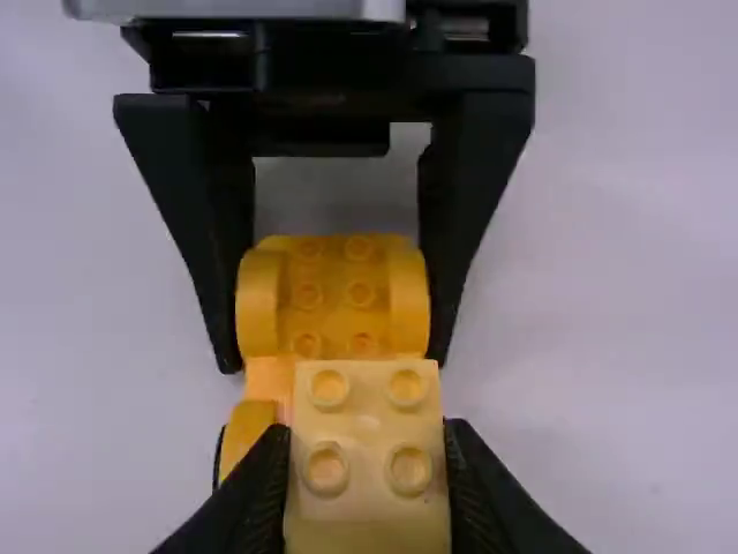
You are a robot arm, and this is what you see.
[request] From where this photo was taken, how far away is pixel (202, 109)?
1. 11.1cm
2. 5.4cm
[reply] 1
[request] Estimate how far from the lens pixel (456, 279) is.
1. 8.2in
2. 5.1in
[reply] 2
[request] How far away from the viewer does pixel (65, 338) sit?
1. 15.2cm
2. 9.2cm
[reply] 1
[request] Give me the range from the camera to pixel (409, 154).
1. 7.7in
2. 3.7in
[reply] 1
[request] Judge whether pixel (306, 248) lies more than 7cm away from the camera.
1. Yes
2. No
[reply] 1
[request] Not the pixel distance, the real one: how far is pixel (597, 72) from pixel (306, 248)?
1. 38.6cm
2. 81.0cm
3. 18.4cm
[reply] 3
